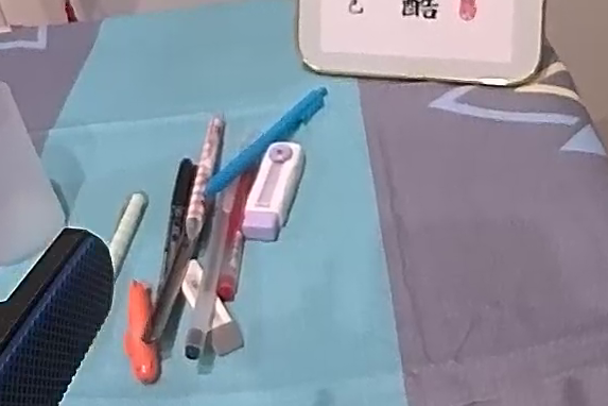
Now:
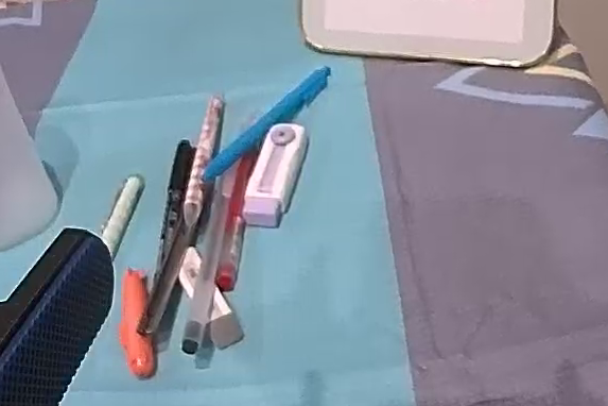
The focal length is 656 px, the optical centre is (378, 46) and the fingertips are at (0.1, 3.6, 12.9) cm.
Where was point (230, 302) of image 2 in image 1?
[230, 311]
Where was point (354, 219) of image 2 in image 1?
[354, 234]
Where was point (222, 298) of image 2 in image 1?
[223, 307]
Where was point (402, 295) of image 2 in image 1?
[395, 305]
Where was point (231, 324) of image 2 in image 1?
[232, 332]
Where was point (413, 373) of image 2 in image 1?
[405, 379]
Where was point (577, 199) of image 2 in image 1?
[567, 212]
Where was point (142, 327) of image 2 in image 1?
[147, 335]
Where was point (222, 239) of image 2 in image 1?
[222, 252]
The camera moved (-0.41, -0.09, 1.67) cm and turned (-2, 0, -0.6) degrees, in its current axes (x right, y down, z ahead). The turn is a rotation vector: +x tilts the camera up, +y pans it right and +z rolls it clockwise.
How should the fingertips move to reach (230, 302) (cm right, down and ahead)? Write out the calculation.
Match in image 1: (230, 311)
Lens distortion: too large to triangulate
Depth ≈ 31.4 cm
Right of the camera ≈ -7.7 cm
Down from the camera ≈ 13.2 cm
Offset = (right, down, depth) - fingertips = (-7.7, 13.2, 31.4) - (0.1, 3.6, 12.9) = (-7.8, 9.6, 18.5) cm
Between the fingers? no
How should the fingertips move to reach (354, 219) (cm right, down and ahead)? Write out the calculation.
Match in image 1: (354, 234)
Lens distortion: too large to triangulate
Depth ≈ 35.9 cm
Right of the camera ≈ -1.3 cm
Down from the camera ≈ 9.7 cm
Offset = (right, down, depth) - fingertips = (-1.3, 9.7, 35.9) - (0.1, 3.6, 12.9) = (-1.4, 6.1, 23.0) cm
Between the fingers? no
